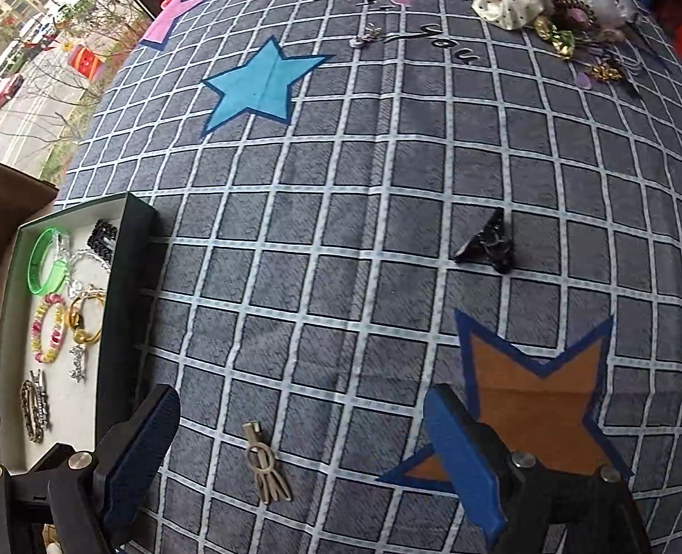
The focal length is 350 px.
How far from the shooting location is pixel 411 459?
171 millimetres

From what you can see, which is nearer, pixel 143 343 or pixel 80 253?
pixel 143 343

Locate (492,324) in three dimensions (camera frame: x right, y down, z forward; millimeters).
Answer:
(87, 26, 182)

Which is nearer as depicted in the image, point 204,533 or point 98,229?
point 204,533

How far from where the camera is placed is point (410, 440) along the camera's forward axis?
17.5cm

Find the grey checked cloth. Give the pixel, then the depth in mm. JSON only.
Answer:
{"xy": [366, 228], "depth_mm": 214}

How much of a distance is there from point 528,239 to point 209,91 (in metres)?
0.305

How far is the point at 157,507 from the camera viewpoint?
18.9 centimetres

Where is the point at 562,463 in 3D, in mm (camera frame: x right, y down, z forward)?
(134, 104, 149)

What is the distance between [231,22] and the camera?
321mm

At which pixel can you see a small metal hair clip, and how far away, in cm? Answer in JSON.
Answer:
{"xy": [265, 467], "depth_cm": 18.3}

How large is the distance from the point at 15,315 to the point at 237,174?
1.016 feet

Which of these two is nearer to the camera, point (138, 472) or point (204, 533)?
point (138, 472)

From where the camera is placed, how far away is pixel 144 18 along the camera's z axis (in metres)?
0.983

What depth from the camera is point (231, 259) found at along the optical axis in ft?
0.751

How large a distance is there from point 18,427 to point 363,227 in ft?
1.396

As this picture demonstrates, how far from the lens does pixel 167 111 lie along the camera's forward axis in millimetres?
295

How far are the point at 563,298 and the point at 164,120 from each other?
37.1 cm

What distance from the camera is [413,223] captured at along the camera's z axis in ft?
0.675
